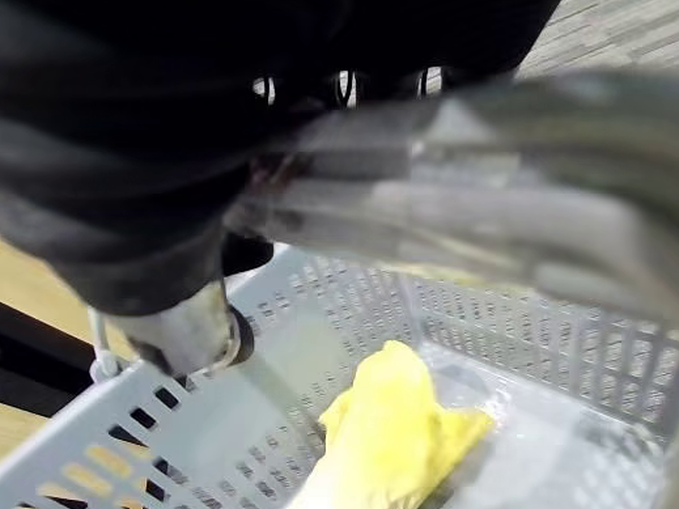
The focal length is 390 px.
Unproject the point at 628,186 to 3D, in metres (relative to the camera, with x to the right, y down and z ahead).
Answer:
(0.034, -0.008, 0.049)

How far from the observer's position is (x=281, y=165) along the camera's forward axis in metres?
0.071

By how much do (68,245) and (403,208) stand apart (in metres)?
0.052

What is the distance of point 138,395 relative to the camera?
21.7 centimetres

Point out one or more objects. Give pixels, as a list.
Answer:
- cabbage (381,454)

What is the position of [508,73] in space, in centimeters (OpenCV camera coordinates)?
(3.0, -3.2, 7.5)

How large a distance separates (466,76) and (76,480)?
23.9 cm

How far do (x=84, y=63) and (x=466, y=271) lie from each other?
5.8cm

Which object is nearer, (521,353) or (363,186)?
(363,186)

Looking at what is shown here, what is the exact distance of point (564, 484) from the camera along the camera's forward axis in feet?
0.858

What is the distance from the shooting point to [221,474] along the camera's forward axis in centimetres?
23.8

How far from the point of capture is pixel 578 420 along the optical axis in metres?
0.287

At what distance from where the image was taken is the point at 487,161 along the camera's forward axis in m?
0.056

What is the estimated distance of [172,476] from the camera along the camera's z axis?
21.9 cm

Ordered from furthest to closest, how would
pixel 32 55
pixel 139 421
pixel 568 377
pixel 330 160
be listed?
1. pixel 568 377
2. pixel 139 421
3. pixel 330 160
4. pixel 32 55

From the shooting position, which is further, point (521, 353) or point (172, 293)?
point (521, 353)

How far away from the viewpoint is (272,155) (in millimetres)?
72

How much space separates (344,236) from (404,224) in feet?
0.042
